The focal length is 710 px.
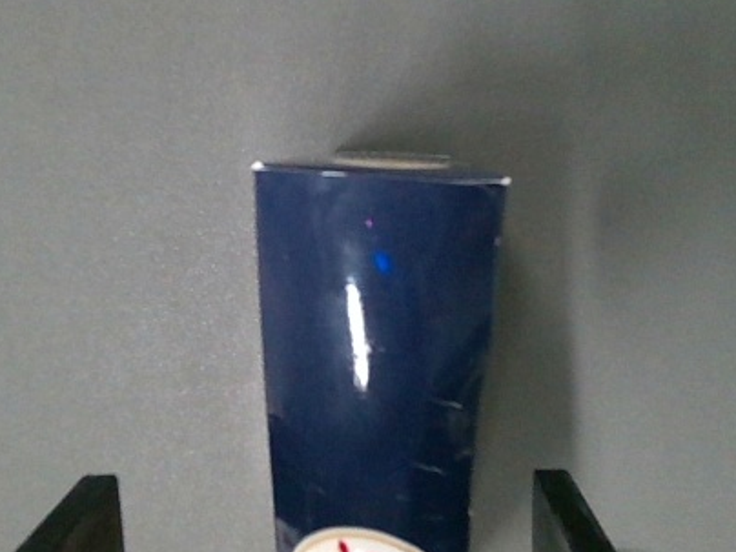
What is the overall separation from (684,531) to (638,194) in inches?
4.26

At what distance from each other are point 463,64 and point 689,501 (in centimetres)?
15.2

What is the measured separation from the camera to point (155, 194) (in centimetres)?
21.3

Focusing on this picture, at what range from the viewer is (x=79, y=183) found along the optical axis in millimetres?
213

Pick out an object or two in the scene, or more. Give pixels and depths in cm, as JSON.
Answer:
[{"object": "box", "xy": [379, 419], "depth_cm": 13.6}]

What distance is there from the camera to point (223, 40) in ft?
0.66

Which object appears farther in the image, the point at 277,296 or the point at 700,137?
the point at 700,137

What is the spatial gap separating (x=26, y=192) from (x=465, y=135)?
13.4 centimetres

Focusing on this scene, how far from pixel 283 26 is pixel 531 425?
14.0 cm

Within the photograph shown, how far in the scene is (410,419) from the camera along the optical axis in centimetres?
13.7

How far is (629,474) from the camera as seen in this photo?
0.725 feet

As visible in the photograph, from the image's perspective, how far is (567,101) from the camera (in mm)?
198

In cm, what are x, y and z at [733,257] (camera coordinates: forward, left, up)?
(20.5, -10.7, 0.5)

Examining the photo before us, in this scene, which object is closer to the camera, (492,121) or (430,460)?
(430,460)

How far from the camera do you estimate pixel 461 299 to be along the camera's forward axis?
13.5 cm

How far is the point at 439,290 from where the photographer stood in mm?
133

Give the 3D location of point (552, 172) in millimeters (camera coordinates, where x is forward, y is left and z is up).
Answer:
(203, -53, 30)
